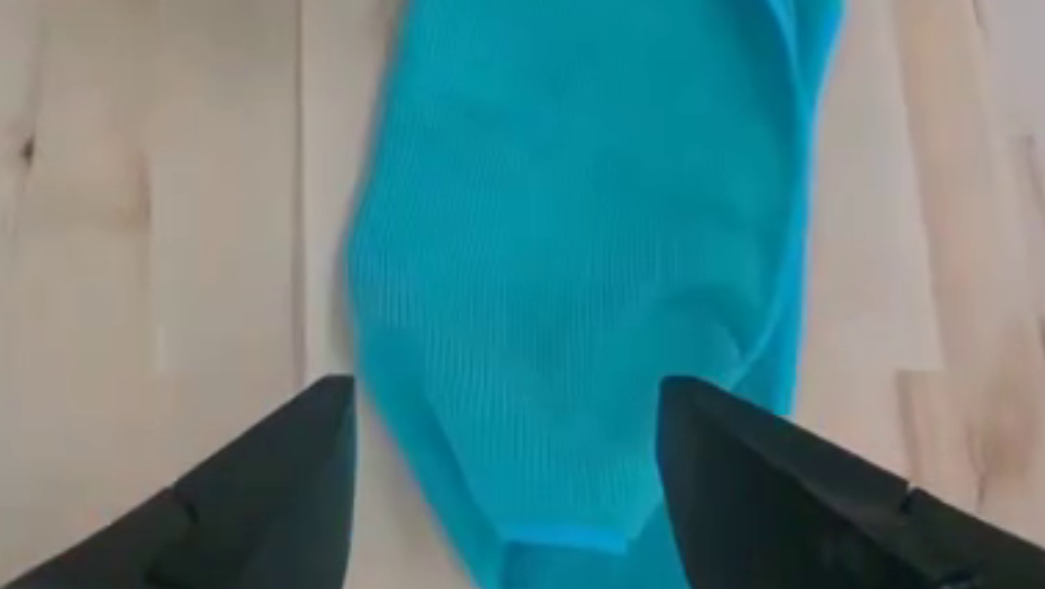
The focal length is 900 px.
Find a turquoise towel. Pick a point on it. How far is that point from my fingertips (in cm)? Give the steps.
Where the fingertips would meet: at (510, 407), depth: about 10.9 cm
Turquoise towel: at (581, 219), depth: about 28.3 cm
Forward = object depth - fingertip depth = 28.3 - 10.9 = 17.4 cm
Right of the fingertips: about 3.9 cm
Down from the fingertips: about -2.9 cm
Distance = sqrt(forward^2 + right^2 + down^2) = sqrt(17.4^2 + 3.9^2 + (-2.9)^2) = 18.1 cm
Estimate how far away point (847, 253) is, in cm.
30.7
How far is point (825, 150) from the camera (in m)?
0.313
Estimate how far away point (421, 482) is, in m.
0.257
